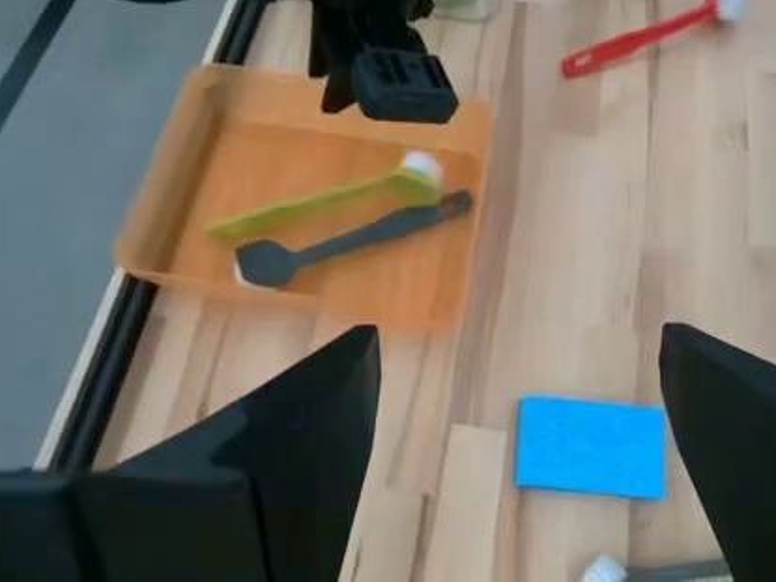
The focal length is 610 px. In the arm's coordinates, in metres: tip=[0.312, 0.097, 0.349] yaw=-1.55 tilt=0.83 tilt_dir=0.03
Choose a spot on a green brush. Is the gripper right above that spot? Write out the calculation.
Green brush: pixel (414, 180)
Where the gripper would land: (494, 511)
Gap right in the picture ≈ -0.062 m
Gap up in the picture ≈ 0.245 m
Picture right, in the arm's axes = (cos(yaw), sin(yaw)) = (cos(-1.55), sin(-1.55)) = (0.021, -1.000)
Picture up, in the arm's axes = (-sin(yaw), cos(yaw)) = (1.000, 0.021)
Move = gap right × picture right + gap up × picture up = -0.062 × (0.021, -1.000) + 0.245 × (1.000, 0.021) = (0.244, 0.067) m
New position = tip + move = (0.312, 0.097) + (0.244, 0.067) = (0.556, 0.164) m
Distance to move = √(0.244² + 0.067²) = 0.253 m
Lined up (within 0.02 m)? 0.253 ≥ 0.02, so no
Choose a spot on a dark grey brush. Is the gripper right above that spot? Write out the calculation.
Dark grey brush: pixel (268, 262)
Where the gripper would land: (494, 511)
Gap right in the picture ≈ -0.170 m
Gap up in the picture ≈ 0.173 m
Picture right, in the arm's axes = (cos(yaw), sin(yaw)) = (cos(-1.55), sin(-1.55)) = (0.021, -1.000)
Picture up, in the arm's axes = (-sin(yaw), cos(yaw)) = (1.000, 0.021)
Move = gap right × picture right + gap up × picture up = -0.170 × (0.021, -1.000) + 0.173 × (1.000, 0.021) = (0.169, 0.174) m
New position = tip + move = (0.312, 0.097) + (0.169, 0.174) = (0.481, 0.271) m
Distance to move = √(0.169² + 0.174²) = 0.243 m
Lined up (within 0.02 m)? 0.243 ≥ 0.02, so no
